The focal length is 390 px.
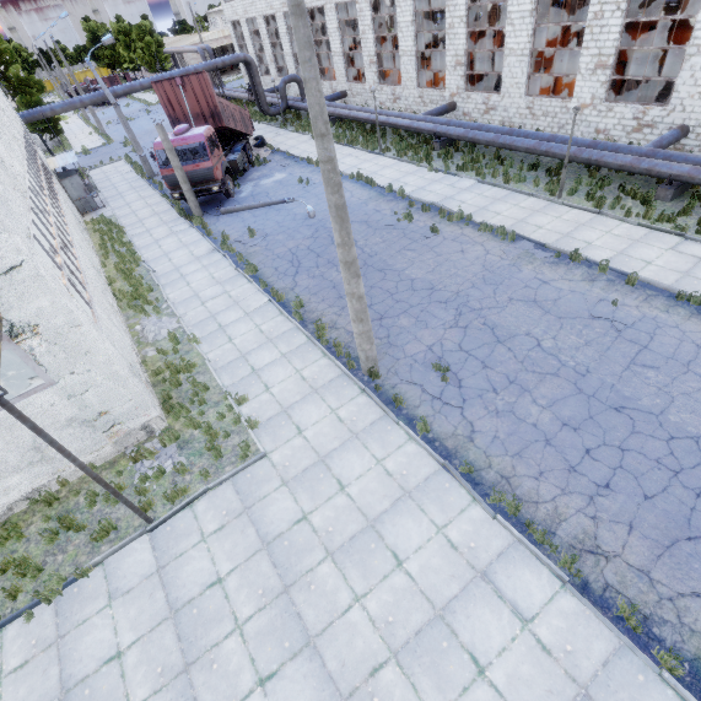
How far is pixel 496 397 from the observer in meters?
9.76

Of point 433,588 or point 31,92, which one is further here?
point 31,92

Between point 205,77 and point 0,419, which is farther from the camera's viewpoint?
point 205,77

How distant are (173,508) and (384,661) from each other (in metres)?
5.48

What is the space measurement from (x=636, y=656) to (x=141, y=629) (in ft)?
27.7

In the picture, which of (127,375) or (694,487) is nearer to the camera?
(694,487)

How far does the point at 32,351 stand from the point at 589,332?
13.5 metres

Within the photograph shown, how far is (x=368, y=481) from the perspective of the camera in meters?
8.70

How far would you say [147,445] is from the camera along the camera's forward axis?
1065 cm

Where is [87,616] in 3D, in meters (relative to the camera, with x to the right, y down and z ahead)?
(-5.16, 5.25, 7.70)

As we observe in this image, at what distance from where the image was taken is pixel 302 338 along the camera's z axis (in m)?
12.8

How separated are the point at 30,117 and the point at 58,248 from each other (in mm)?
22803

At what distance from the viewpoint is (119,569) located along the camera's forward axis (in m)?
8.25

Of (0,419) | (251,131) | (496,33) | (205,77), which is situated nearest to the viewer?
(0,419)

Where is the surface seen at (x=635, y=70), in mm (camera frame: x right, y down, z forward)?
(16548, -16210, 22860)

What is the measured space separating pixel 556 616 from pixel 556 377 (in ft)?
17.9

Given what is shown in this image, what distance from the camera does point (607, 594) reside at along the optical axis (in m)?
6.43

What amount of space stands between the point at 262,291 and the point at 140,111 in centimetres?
5548

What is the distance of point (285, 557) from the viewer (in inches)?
309

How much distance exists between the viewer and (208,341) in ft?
44.6

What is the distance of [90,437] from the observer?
9.94 metres

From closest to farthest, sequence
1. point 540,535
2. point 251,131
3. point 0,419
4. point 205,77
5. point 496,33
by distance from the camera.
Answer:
point 540,535
point 0,419
point 205,77
point 251,131
point 496,33

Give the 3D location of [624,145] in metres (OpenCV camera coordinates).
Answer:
(11.36, -8.47, 16.27)
